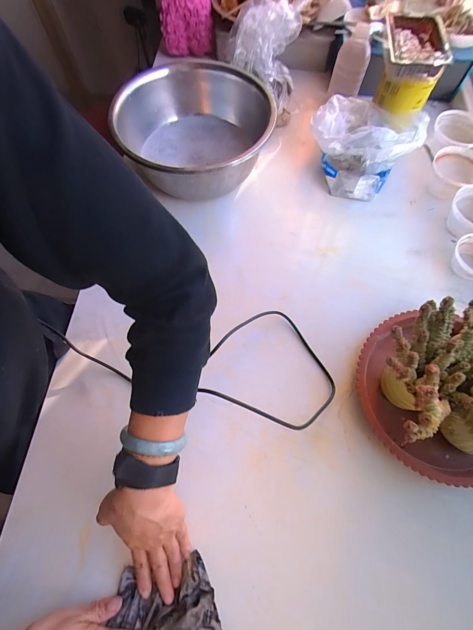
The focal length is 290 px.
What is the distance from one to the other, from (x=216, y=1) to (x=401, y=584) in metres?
1.138

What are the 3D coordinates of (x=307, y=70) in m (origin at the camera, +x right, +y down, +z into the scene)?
(0.168, -0.575, 0.747)

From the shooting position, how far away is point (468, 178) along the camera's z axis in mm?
553

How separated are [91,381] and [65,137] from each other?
14.08 inches

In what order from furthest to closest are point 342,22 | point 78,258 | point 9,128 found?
point 342,22, point 78,258, point 9,128

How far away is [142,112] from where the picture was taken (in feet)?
2.022

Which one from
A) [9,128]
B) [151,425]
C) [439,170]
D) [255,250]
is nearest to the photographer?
[9,128]

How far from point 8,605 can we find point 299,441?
1.336 ft

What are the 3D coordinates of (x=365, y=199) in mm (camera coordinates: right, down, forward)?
(249, -218, 583)

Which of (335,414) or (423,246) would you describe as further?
(423,246)

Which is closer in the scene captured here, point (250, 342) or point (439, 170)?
point (250, 342)

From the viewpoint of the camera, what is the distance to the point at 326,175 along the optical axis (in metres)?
0.598

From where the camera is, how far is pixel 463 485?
14.23 inches

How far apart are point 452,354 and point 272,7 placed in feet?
2.078

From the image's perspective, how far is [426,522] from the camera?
357mm

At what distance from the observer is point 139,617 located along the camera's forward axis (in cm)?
31.7

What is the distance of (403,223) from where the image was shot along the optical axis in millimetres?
565

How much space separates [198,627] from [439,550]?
12.27 inches

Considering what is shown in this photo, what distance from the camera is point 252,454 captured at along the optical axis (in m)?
0.395

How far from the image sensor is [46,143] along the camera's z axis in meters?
0.159

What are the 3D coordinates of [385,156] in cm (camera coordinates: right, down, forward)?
(26.2, -27.5, 53.8)

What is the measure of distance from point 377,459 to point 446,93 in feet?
2.646

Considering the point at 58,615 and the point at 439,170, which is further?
the point at 439,170
